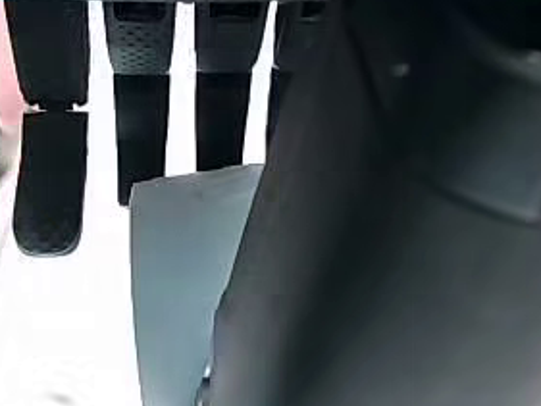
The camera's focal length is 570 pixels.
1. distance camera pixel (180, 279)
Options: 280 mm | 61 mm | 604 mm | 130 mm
130 mm
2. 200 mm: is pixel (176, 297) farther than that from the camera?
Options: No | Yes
No
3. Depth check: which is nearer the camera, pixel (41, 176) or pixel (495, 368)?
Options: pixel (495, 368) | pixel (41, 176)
pixel (495, 368)
